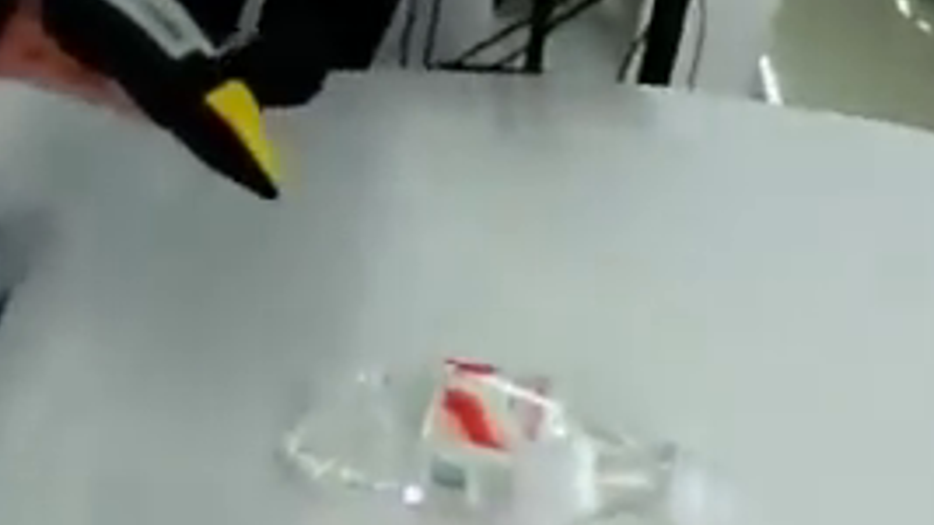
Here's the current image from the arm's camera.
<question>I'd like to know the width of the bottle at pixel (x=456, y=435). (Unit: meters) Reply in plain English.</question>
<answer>0.057 m or so.</answer>
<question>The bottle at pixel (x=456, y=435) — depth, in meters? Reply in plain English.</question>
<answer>About 0.272 m.</answer>
